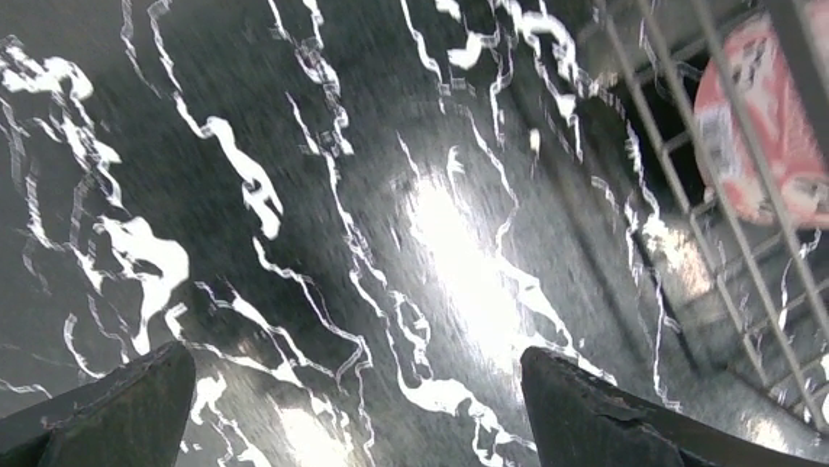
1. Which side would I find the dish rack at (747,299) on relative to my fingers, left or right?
right
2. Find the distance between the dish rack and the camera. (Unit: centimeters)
27.4
